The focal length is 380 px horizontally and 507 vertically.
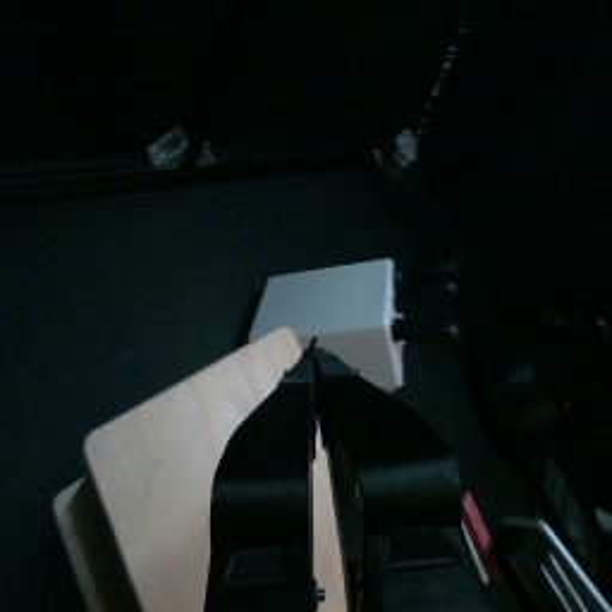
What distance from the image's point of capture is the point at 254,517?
0.070m

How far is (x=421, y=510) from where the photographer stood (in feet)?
0.234

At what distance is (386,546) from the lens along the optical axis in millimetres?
71

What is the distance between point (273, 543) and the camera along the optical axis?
0.070m

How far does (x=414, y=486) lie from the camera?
0.237 feet

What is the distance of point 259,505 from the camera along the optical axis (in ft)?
0.230

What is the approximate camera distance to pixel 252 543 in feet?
0.229

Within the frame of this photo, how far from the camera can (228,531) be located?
69 millimetres

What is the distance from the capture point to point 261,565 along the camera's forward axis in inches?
2.72
